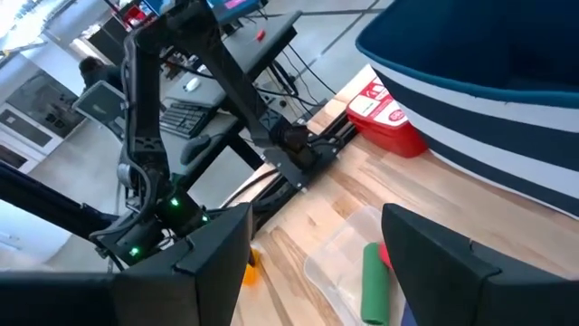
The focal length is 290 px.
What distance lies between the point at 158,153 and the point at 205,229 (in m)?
0.389

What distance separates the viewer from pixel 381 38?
1.293 ft

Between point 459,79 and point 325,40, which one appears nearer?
point 459,79

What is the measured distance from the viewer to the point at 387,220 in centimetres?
10.1

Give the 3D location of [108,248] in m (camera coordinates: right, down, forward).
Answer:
(-0.263, 0.122, 0.422)

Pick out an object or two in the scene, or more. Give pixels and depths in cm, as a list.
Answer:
- desk [244,42]: 114.8 cm

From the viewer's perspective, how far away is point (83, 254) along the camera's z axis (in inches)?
129.31

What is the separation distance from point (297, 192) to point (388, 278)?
0.972 ft

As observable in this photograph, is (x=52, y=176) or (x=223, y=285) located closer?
(x=223, y=285)

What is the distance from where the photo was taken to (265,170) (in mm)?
778

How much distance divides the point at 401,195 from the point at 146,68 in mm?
447

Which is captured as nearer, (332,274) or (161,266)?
(161,266)

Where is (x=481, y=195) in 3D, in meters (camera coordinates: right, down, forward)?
(0.281, 0.046, 0.429)

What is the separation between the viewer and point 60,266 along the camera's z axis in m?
3.438

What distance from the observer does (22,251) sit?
3479mm

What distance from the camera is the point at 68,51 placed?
444.7cm

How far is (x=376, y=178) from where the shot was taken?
0.558 m

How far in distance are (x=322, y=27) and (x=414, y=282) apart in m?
3.799
